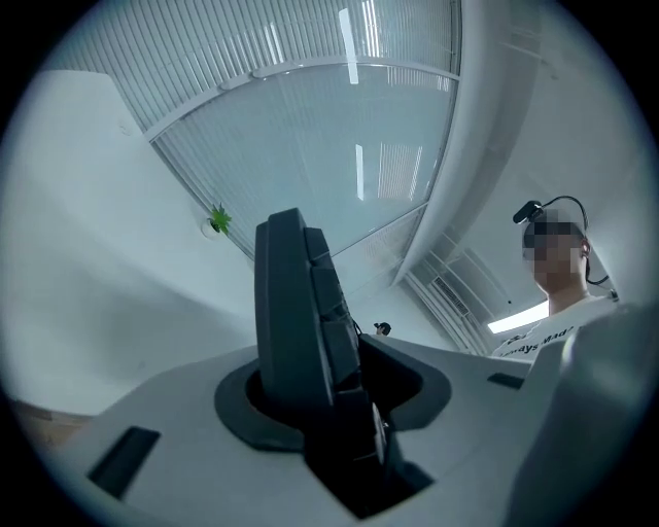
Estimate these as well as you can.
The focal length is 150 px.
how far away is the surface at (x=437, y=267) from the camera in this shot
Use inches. 107.0 in
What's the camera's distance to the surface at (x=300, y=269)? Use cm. 7.8 cm
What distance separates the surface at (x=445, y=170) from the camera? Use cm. 100.8 cm
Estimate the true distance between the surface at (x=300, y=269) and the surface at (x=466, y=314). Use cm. 326.3 cm
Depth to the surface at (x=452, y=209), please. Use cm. 174.5 cm
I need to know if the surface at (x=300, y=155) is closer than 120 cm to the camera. yes
